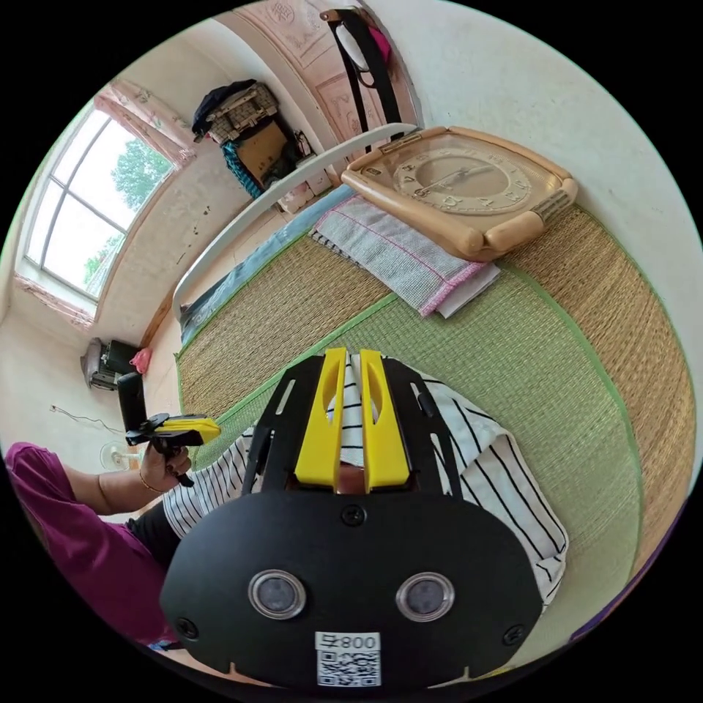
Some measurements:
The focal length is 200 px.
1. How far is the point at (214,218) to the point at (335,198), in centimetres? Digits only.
249.4
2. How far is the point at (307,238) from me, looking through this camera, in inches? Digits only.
17.1
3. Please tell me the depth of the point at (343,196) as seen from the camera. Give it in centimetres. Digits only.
42.8
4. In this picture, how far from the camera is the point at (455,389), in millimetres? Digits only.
245
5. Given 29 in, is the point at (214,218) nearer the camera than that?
No.
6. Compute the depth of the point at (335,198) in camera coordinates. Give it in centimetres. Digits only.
43.8
